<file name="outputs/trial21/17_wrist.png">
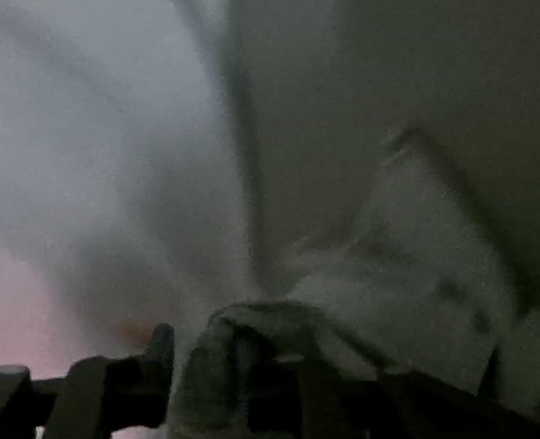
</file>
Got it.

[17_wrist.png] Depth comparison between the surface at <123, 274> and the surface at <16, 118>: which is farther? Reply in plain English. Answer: The surface at <123, 274> lies farther out.
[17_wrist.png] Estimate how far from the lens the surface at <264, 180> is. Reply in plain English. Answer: About 45.4 centimeters.
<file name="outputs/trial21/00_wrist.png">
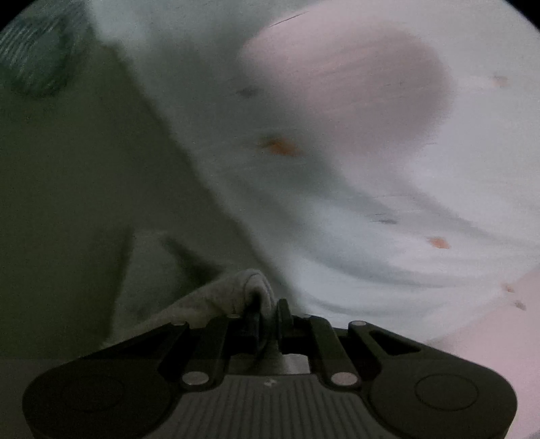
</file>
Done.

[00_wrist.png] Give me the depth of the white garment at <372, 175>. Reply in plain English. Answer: Around 47.4 centimeters.
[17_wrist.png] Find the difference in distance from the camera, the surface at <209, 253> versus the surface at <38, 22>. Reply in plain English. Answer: About 15.8 centimeters.
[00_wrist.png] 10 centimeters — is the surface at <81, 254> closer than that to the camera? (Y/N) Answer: N
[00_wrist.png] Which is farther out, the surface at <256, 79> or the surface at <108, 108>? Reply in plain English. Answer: I'd go with the surface at <256, 79>.
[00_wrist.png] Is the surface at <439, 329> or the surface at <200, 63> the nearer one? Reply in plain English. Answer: I'd say the surface at <200, 63>.
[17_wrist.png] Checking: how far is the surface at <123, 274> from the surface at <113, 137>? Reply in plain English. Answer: My estimate is 15.0 centimeters.
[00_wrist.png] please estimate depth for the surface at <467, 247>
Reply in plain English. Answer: 57.9 centimeters or so.
